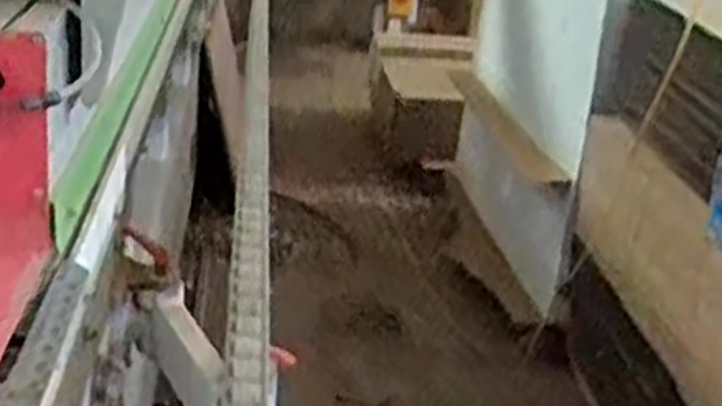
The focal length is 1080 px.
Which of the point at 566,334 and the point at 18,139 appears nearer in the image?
the point at 18,139

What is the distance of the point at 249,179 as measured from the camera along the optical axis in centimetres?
153.9

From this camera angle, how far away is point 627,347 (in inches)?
94.19

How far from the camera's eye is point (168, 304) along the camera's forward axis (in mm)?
1705

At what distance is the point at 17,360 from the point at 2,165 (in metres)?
0.230

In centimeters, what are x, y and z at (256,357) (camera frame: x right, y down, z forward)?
(-9.9, 14.5, 101.7)

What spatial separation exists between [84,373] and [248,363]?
0.446m

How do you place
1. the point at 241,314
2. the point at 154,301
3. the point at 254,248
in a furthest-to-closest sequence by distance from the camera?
the point at 154,301
the point at 254,248
the point at 241,314

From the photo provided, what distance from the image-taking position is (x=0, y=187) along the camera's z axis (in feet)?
3.614

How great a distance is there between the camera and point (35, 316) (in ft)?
3.409

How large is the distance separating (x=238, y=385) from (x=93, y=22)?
1.588ft

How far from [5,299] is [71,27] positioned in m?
0.362

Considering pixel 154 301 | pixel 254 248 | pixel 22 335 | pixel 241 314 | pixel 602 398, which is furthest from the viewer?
pixel 602 398

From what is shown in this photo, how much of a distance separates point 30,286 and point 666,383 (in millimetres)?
1480

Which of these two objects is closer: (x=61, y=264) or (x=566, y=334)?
(x=61, y=264)

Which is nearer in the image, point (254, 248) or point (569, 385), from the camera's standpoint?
point (254, 248)

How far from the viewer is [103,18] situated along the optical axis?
121.2 centimetres

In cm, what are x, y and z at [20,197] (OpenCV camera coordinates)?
(-35.1, -0.6, 110.5)

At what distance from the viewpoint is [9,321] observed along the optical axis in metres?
0.995

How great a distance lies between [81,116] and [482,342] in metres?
1.740

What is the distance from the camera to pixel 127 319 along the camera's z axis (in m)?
1.647

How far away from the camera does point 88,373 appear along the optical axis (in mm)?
1385

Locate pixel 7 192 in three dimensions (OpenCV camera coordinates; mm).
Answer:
(-364, -11, 1102)
